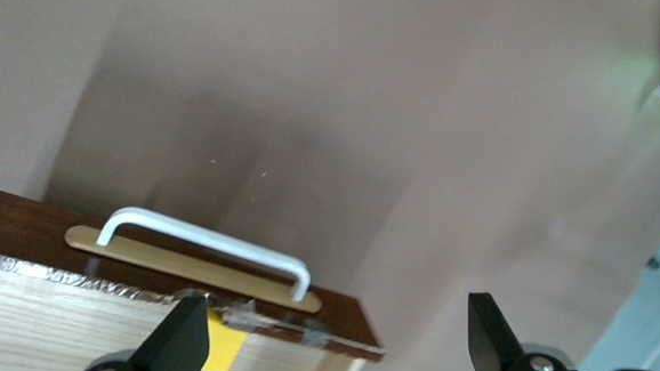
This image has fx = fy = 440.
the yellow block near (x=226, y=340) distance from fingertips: 224 mm
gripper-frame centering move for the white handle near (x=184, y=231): 125 mm left and 26 mm down
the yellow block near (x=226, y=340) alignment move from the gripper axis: 98 mm left and 115 mm down
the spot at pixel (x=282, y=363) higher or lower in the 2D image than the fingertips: lower
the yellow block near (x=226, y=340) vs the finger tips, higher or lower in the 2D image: lower
